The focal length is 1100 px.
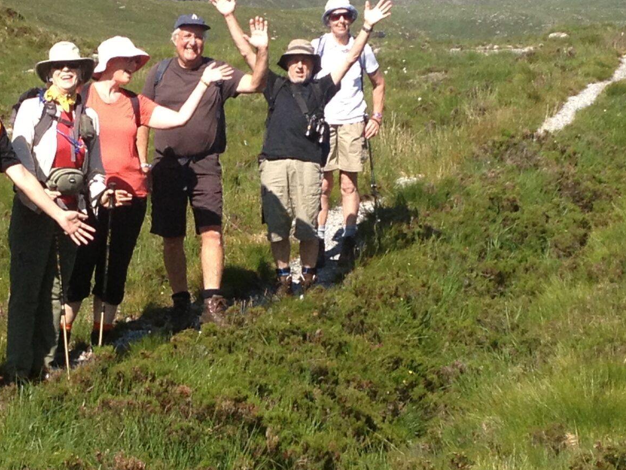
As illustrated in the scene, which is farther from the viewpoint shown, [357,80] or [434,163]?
[434,163]

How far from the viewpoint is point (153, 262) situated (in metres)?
12.6

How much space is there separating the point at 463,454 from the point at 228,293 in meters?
4.82

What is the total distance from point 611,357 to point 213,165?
12.2ft

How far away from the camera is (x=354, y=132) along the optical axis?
40.2 feet

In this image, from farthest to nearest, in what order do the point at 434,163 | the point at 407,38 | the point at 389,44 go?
the point at 407,38, the point at 389,44, the point at 434,163

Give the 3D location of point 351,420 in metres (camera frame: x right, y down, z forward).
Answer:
(0.26, 1.31, 7.91)

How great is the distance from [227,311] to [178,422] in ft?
8.90

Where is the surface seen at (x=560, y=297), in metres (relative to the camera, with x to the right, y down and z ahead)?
(2.28, 0.58, 10.49)

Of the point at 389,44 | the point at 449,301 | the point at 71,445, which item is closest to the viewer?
the point at 71,445

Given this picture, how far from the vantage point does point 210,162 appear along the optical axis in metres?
9.67

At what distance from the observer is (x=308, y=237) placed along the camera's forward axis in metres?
10.7

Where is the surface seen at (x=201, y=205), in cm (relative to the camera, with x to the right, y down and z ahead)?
(-98, -26, 970)

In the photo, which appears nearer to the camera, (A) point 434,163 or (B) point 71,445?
(B) point 71,445

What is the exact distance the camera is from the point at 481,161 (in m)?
16.2

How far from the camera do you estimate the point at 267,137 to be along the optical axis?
10.6 meters

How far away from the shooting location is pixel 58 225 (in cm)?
807

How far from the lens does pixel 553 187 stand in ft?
47.0

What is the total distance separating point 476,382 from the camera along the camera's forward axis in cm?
871

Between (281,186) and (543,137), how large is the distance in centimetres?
799

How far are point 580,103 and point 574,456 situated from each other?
17.0 meters

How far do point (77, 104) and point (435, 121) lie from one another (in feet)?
44.6

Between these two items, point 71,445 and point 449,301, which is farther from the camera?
point 449,301
